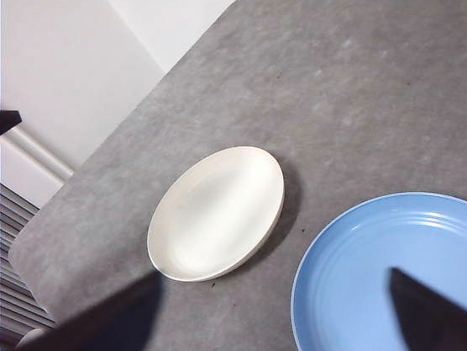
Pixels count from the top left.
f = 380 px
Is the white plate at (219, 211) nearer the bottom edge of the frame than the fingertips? No.
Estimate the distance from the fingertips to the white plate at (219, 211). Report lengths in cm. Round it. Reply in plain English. The white plate at (219, 211) is located 39 cm from the end effector's fingertips.
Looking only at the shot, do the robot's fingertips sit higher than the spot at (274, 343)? Yes.
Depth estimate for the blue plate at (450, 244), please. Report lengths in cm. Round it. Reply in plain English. From where the picture was taken, the blue plate at (450, 244) is about 34 cm away.
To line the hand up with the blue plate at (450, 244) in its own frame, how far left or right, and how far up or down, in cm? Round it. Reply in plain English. To center the blue plate at (450, 244) on the tool axis, the gripper moves 16 cm right and 10 cm down.
